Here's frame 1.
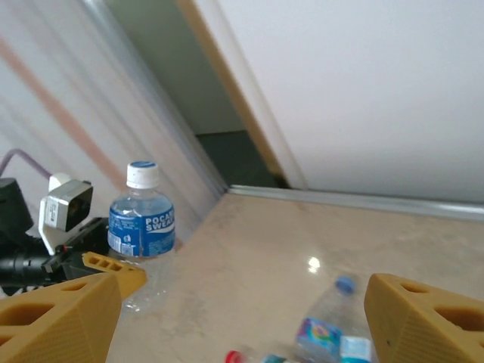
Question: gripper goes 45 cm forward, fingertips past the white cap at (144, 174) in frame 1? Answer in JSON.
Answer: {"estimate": true}

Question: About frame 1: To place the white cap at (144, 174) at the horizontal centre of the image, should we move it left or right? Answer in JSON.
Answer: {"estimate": "right"}

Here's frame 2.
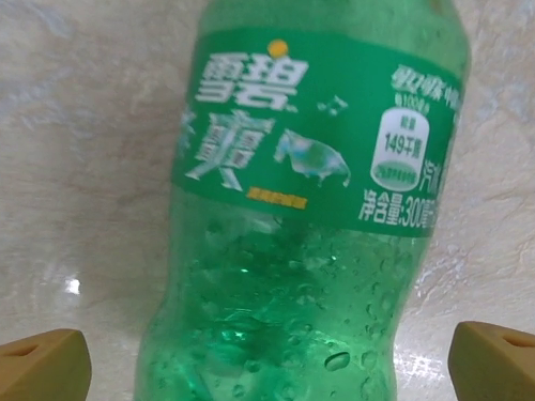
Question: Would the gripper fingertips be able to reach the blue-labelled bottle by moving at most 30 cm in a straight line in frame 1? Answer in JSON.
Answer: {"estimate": true}

